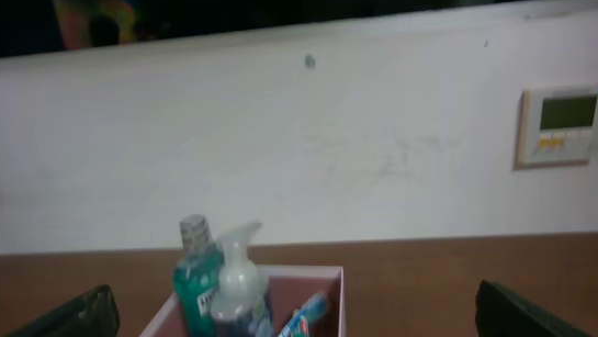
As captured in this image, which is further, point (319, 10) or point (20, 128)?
point (20, 128)

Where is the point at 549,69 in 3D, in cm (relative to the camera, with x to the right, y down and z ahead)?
(39.7, -15.7, 57.5)

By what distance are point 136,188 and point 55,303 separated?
23.4cm

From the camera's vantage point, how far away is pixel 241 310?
0.363 meters

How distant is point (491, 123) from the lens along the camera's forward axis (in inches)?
23.88

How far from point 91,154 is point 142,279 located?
26.0 cm

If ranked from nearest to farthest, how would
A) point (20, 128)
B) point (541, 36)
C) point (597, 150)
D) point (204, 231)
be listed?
point (204, 231) < point (541, 36) < point (597, 150) < point (20, 128)

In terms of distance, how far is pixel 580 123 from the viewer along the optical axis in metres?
0.586

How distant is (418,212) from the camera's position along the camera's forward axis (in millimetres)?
664

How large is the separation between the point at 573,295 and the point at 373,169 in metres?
0.334

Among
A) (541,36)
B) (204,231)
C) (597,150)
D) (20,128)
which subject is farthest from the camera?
(20,128)

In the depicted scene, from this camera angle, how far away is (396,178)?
2.126 feet

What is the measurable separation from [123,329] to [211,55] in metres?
0.445

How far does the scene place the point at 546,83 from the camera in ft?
1.907

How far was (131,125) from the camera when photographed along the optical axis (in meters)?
0.646

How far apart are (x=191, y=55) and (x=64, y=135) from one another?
0.299m

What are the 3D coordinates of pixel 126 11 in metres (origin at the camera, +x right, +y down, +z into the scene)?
(-0.304, -0.277, 0.619)

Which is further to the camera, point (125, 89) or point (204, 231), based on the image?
point (125, 89)

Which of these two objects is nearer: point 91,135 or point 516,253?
point 516,253

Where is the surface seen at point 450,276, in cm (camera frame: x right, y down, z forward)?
(23.5, 16.7, 55.5)

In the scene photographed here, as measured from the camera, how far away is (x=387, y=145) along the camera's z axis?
2.069 feet

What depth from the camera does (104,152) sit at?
665 millimetres

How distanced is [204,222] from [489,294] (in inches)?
13.58
